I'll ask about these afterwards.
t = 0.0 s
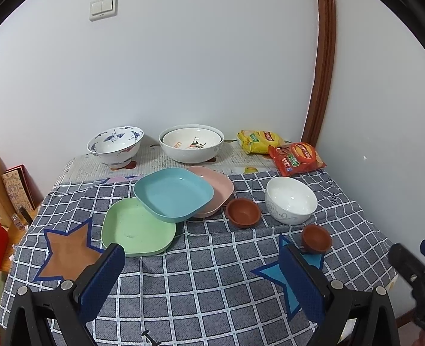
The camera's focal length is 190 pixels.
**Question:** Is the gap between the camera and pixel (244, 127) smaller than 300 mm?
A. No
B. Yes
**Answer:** A. No

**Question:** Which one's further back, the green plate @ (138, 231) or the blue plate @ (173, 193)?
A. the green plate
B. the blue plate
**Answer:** B. the blue plate

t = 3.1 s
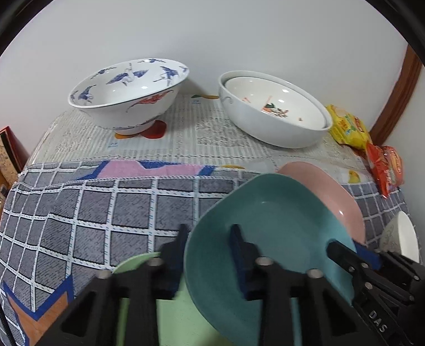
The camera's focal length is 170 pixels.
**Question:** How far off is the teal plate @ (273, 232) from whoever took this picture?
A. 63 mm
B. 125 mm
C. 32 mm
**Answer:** B. 125 mm

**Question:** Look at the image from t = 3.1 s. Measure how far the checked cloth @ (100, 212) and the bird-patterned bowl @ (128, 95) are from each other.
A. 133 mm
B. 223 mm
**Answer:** B. 223 mm

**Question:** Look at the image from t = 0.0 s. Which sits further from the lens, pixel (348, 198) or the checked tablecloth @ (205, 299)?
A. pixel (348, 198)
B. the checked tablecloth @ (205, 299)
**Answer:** A. pixel (348, 198)

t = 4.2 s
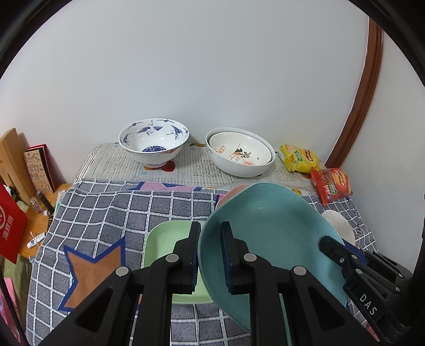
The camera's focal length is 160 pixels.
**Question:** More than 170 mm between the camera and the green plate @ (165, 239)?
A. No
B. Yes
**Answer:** B. Yes

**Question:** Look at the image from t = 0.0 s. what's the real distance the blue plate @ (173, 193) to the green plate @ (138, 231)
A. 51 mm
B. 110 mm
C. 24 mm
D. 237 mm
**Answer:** B. 110 mm

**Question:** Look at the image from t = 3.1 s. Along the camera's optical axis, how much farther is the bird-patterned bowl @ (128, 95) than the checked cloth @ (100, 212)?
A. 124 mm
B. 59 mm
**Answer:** A. 124 mm

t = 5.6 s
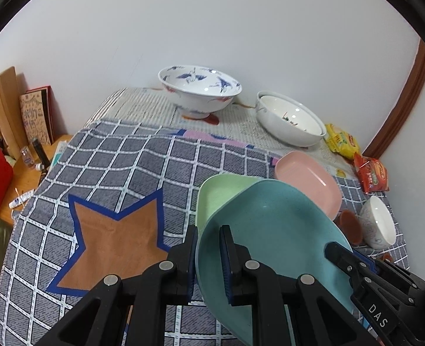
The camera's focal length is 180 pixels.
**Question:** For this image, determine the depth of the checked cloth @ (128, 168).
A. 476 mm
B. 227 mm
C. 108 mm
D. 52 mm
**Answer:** B. 227 mm

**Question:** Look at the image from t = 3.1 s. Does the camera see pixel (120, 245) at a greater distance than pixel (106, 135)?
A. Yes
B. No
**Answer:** B. No

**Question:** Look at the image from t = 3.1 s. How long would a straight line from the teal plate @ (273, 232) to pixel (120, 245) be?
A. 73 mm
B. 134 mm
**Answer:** B. 134 mm

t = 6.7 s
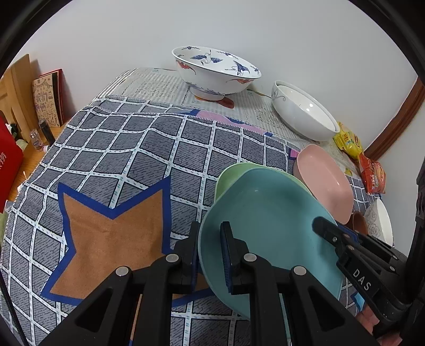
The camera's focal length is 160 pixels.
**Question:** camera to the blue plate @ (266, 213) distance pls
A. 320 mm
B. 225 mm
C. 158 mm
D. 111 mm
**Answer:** C. 158 mm

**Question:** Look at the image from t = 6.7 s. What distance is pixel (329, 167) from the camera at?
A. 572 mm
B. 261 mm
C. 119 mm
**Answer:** B. 261 mm

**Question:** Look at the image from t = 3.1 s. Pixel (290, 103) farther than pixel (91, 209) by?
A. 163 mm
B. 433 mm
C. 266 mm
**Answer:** A. 163 mm

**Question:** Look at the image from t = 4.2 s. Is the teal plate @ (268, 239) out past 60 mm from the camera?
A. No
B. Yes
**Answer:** B. Yes

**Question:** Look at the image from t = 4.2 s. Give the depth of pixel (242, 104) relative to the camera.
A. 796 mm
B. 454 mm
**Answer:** B. 454 mm

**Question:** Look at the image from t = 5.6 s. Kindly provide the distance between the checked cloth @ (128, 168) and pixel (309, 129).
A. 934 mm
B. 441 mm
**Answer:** B. 441 mm

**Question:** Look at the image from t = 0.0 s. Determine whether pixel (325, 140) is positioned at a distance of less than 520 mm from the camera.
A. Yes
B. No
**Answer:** B. No

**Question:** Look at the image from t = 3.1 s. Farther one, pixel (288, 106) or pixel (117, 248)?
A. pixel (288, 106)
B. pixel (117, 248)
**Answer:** A. pixel (288, 106)

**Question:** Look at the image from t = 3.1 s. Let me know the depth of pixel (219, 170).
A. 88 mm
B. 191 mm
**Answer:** B. 191 mm

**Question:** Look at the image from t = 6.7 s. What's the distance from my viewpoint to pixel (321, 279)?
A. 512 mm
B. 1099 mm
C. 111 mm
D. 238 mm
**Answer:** C. 111 mm

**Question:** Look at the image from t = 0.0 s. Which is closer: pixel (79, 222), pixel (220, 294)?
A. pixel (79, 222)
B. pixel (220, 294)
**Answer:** B. pixel (220, 294)

